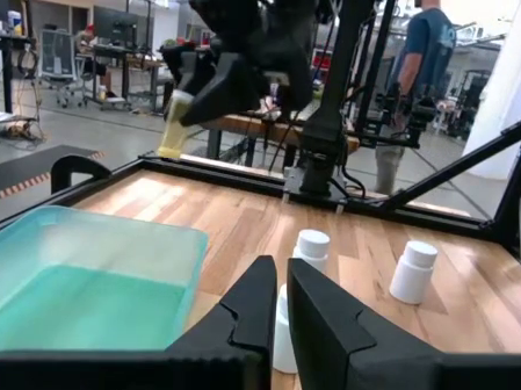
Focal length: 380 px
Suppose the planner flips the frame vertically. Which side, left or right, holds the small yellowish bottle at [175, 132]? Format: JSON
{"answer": "left"}
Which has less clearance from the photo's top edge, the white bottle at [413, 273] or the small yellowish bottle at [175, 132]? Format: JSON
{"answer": "the small yellowish bottle"}
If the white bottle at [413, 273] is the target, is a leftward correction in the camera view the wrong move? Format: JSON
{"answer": "yes"}
